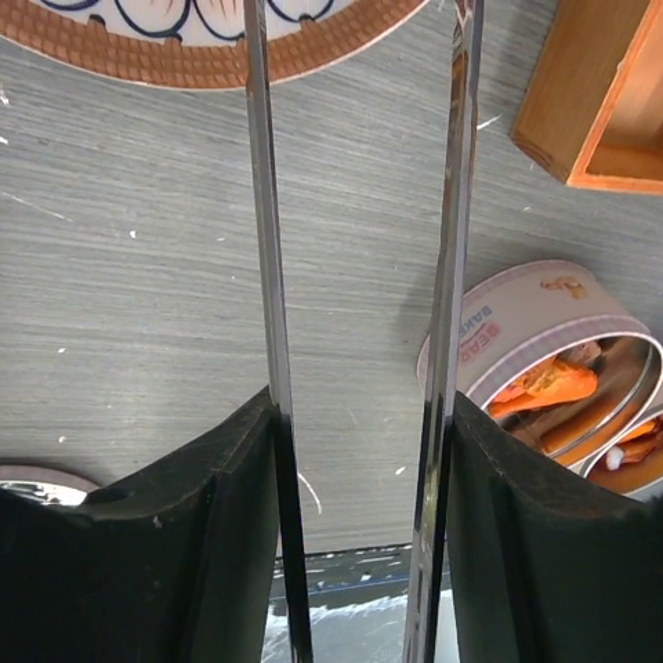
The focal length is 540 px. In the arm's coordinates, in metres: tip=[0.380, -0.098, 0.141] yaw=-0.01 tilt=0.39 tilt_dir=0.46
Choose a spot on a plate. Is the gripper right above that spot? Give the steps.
Plate: pixel (133, 57)
Spot straight below the gripper: (267, 196)
Gap right in the image ≈ -0.041 m
Gap up in the image ≈ 0.069 m
Image right, in the arm's axes = (cos(yaw), sin(yaw)) = (cos(-0.01), sin(-0.01)) = (1.000, -0.010)
Image up, in the arm's axes = (-sin(yaw), cos(yaw)) = (0.010, 1.000)
Move = gap right * image right + gap up * image up = -0.041 * (1.000, -0.010) + 0.069 * (0.010, 1.000) = (-0.040, 0.069) m
Goal = tip + move = (0.380, -0.098) + (-0.040, 0.069) = (0.340, -0.029) m
Distance to move = sqrt((-0.040)^2 + 0.069^2) = 0.080 m
Lined up (within 0.02 m)? 0.080 >= 0.02, so no
